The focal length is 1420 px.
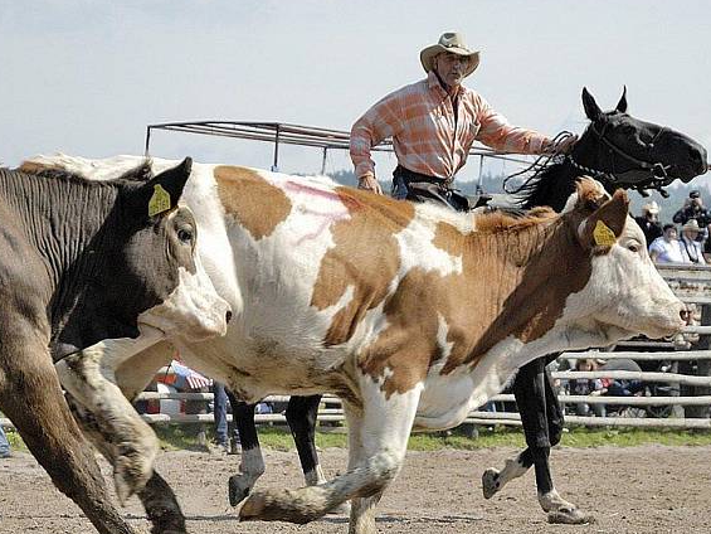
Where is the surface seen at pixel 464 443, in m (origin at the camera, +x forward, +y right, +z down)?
(13.82, 1.07, 1.73)

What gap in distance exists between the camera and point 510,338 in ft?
22.2

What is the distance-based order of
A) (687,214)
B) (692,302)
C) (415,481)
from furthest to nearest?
(687,214) → (692,302) → (415,481)

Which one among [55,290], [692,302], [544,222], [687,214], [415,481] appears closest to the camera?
[55,290]

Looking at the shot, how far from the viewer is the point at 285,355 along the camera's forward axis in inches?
240

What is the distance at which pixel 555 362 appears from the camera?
1503cm

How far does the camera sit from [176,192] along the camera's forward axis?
5743mm

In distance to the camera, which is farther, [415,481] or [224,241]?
[415,481]

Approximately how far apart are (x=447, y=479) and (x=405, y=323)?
17.3 ft

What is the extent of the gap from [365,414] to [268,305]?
649 millimetres

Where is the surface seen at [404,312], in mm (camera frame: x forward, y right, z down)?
(6268, 217, 203)

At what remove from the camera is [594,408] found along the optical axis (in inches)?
611

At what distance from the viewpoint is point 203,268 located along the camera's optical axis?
591 cm

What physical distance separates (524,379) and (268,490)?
3.42m

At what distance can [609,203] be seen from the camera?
269 inches

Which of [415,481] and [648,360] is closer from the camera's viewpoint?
[415,481]

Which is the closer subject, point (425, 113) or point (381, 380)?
point (381, 380)

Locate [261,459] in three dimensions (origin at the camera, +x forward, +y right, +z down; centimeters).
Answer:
(835, -55, 113)

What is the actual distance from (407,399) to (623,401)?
933cm

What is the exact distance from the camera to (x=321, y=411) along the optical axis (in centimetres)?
1398

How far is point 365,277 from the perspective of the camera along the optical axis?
243 inches

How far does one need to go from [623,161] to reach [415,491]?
3128 millimetres

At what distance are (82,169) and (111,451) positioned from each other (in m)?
1.28
